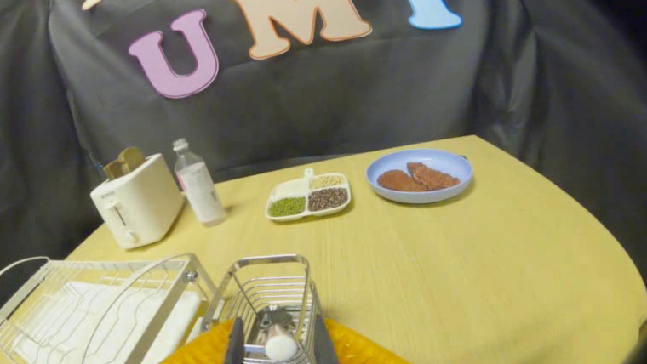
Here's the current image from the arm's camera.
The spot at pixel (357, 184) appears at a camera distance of 53.3 centimetres.
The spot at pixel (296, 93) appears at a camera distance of 73.1 centimetres.
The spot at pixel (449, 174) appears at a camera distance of 46.7 centimetres.
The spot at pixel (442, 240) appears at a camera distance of 34.1 centimetres.
